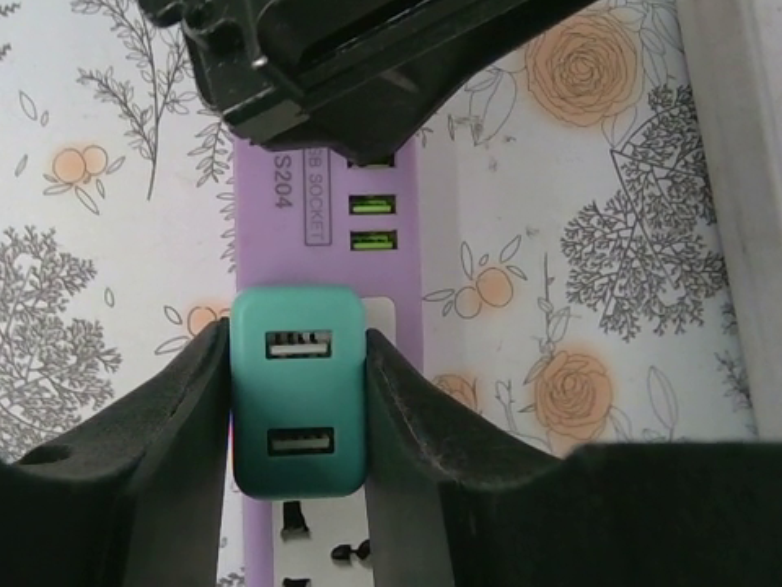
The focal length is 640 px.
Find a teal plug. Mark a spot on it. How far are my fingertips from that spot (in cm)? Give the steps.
Where the fingertips would meet: at (295, 341), depth ≈ 14.9 cm
Teal plug: at (297, 335), depth ≈ 12.4 cm
Forward = object depth - fingertip depth = 12.4 - 14.9 = -2.5 cm
Right of the fingertips ≈ 0.1 cm
Down from the fingertips ≈ -0.4 cm
Distance = √(forward² + right² + down²) = √((-2.5)² + 0.1² + (-0.4)²) = 2.5 cm
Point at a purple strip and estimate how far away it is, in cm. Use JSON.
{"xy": [294, 224], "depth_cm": 16.5}
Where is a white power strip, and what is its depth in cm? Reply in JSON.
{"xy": [750, 15], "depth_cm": 18.3}
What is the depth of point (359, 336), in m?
0.123
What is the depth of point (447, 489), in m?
0.059
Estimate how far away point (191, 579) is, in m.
0.095
